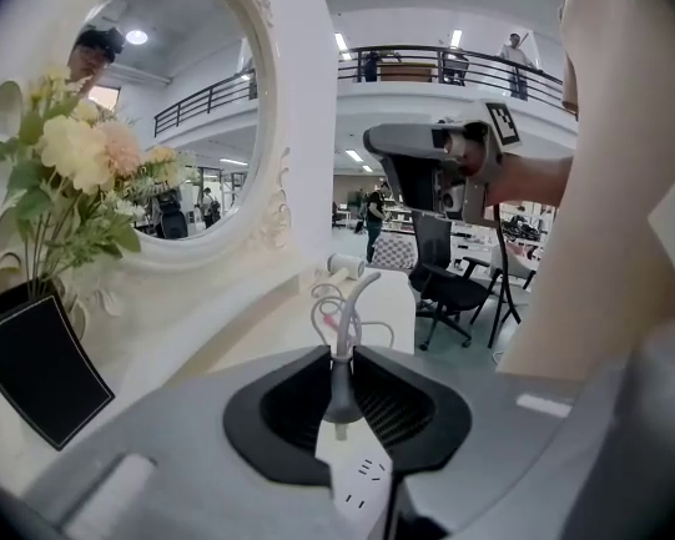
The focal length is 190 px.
**What's the camera depth reading for the grey plug? Roughly is fine. Tell me briefly. Not visible? Then just say "skip".**
Its depth is about 101 millimeters.

**Estimate depth: the point at <286, 162>. Roughly is fine. Tell me briefly.**
The camera is 528 millimeters from the point at <286, 162>.

**Where along the depth axis is the point at <296, 119>, counting from the camera? Roughly is fine. Tell me briefly.**
Roughly 523 millimeters from the viewpoint.

